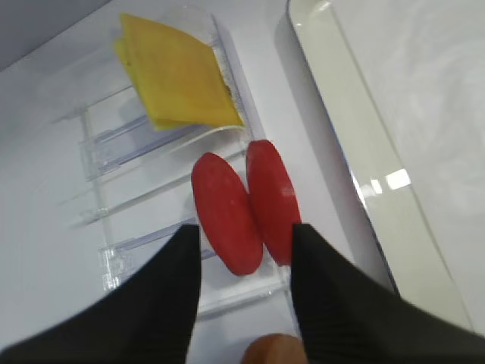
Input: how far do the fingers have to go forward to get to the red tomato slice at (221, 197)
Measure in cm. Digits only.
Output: 11.6
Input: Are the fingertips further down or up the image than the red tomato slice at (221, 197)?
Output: down
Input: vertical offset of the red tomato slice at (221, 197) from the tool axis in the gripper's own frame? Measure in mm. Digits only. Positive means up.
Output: -39
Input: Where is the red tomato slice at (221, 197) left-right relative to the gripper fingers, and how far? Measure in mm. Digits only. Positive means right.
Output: -14
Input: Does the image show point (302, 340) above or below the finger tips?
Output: below
